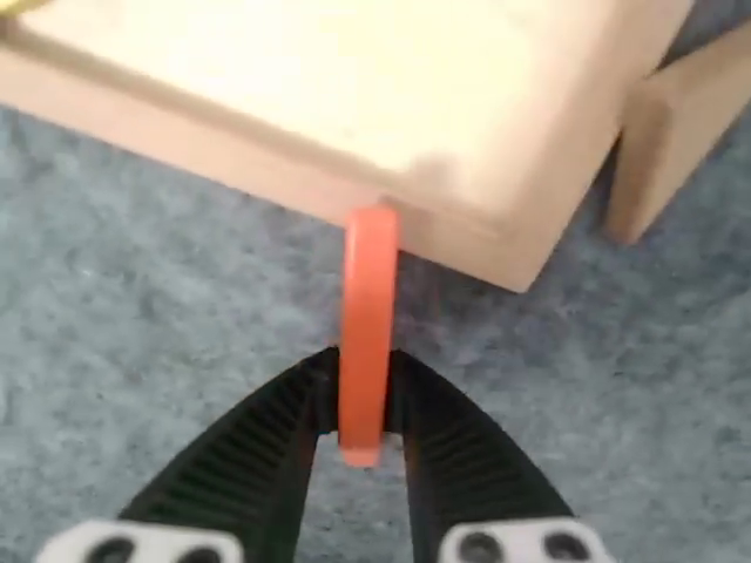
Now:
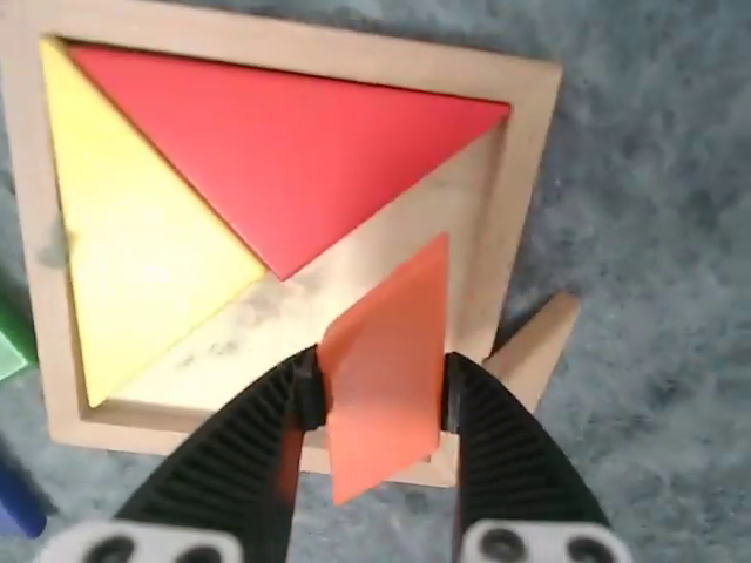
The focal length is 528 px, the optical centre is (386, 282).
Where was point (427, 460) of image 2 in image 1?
[499, 243]
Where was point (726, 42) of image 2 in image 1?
out of view
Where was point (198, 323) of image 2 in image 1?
out of view
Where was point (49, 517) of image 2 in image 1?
out of view
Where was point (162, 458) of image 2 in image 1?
[98, 169]
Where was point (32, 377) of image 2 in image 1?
out of view
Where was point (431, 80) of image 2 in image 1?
out of view
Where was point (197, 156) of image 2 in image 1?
out of view
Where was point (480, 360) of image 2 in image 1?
[633, 84]
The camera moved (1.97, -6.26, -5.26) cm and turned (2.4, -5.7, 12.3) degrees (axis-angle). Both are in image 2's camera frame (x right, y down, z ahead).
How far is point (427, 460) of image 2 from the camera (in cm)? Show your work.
In image 1: (499, 243)
Lens distortion: small
Without the rotation = (499, 243) rotated by (-2.4, 5.7, -12.3) degrees = (546, 235)
Shift in y = 235 - 460 = -225 px
Pixels from centre = 235 - 282 = -47 px
Depth = (focal length * move down - pixels from centre * move ahead) / shift = (528 * (-6.26) - (-47) * (-5.26)) / (-225) = (-3305.28 - 247.22) / (-225) = -3552.5 / (-225) = 15.8 cm
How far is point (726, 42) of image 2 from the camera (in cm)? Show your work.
In image 1: out of view, so can't triangulate
Depth ≈ 11.9 cm
